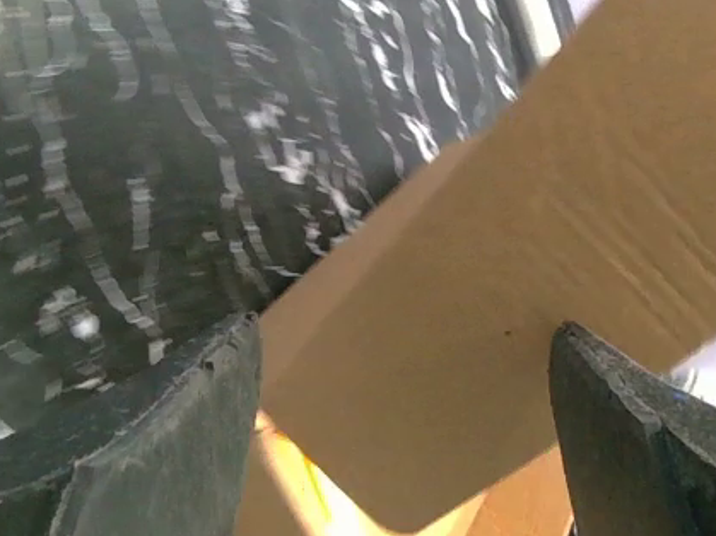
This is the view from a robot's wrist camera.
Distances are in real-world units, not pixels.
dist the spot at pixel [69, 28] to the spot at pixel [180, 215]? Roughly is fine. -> 0.08m
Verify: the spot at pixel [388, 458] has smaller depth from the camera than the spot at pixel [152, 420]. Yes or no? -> No
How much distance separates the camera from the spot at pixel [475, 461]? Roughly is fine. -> 0.16m
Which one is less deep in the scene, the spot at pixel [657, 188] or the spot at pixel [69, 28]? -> The spot at pixel [657, 188]
